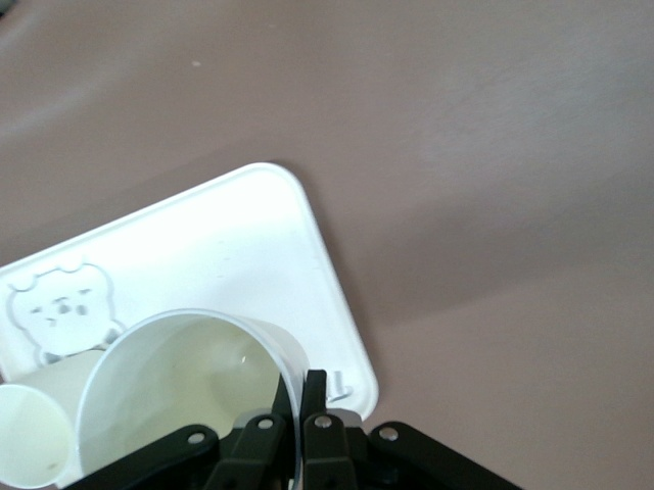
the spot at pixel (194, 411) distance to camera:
19.3 centimetres
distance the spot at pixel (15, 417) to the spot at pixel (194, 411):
19.7 centimetres
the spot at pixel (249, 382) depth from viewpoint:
21.7 centimetres
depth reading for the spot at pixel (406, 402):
32.1 centimetres
